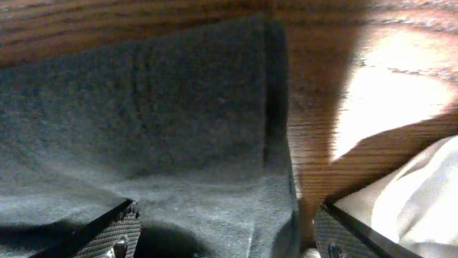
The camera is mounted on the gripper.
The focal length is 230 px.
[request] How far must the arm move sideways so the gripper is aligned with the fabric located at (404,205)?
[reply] 60 mm to the right or so.
